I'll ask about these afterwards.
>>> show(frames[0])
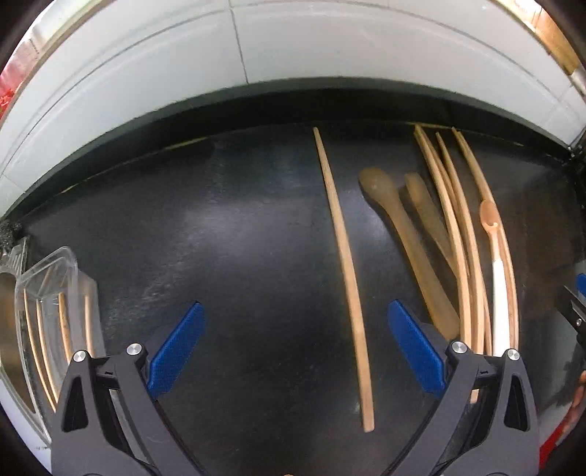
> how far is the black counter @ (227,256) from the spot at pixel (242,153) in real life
8.9 centimeters
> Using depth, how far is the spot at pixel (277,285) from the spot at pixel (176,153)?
15.7 centimeters
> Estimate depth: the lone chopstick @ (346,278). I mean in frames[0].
14.4 centimeters
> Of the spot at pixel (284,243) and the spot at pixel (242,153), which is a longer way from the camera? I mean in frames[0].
the spot at pixel (242,153)
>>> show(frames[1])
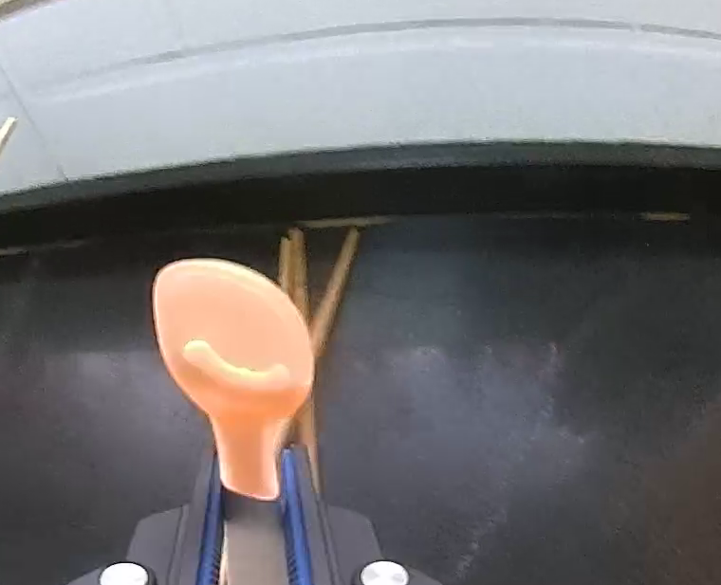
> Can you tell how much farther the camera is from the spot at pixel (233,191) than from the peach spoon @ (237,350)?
23.5 centimeters
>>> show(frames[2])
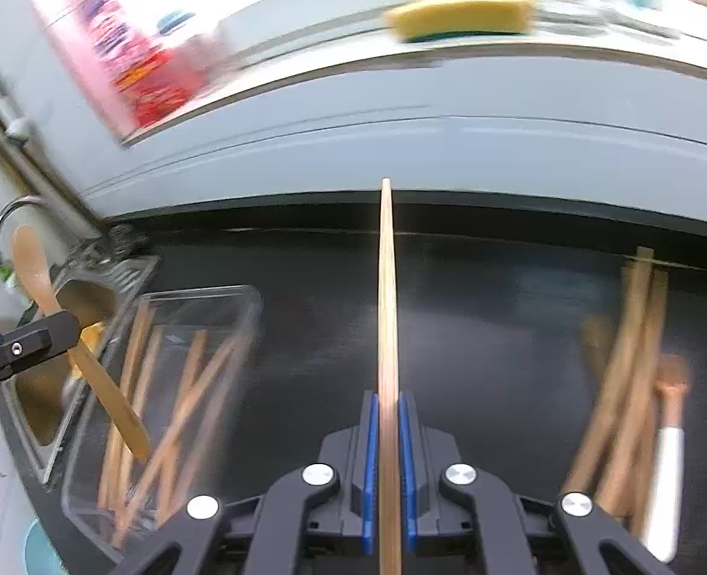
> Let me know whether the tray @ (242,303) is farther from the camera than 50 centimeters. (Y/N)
N
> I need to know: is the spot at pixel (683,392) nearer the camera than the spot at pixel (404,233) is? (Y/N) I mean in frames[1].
Y
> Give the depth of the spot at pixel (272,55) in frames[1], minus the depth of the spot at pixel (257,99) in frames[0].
13.0 centimeters
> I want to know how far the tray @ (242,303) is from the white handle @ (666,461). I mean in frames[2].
35.9 centimeters
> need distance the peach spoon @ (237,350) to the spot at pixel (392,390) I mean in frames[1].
18.5 centimeters
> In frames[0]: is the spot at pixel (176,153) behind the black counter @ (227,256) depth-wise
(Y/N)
Y
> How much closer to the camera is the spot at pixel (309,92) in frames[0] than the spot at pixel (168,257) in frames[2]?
35.6 centimeters
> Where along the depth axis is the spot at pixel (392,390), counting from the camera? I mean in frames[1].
27.8 centimeters
